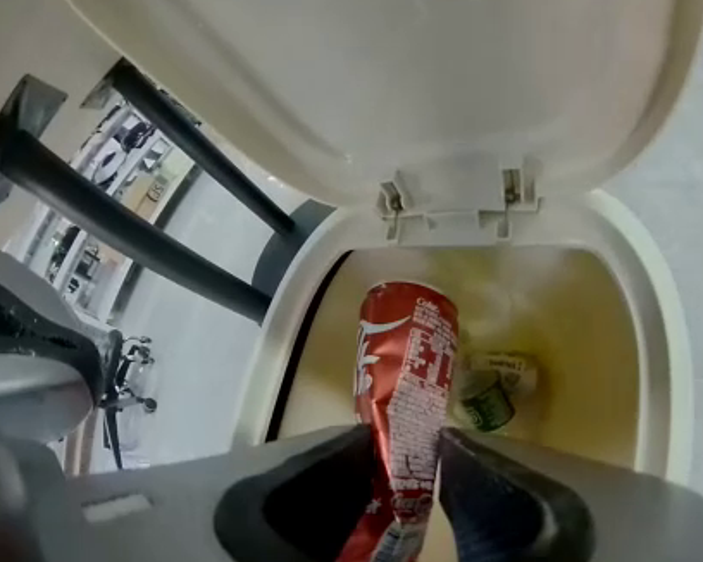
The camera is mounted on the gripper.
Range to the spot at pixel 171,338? 117.6 centimeters.
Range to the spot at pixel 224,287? 54.0 centimeters.
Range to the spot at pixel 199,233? 157.8 centimeters.
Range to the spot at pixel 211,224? 152.2 centimeters.
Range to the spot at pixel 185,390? 93.4 centimeters.
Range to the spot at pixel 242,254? 112.2 centimeters.
